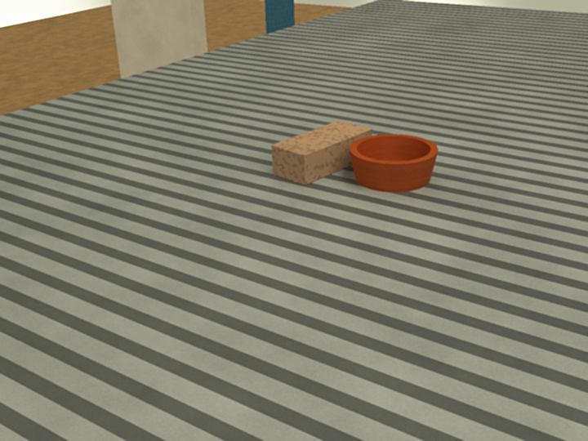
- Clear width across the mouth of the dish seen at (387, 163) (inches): 1.7
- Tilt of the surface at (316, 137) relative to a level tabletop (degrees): 0
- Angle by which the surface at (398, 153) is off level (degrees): 79
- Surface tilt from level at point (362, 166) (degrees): 79
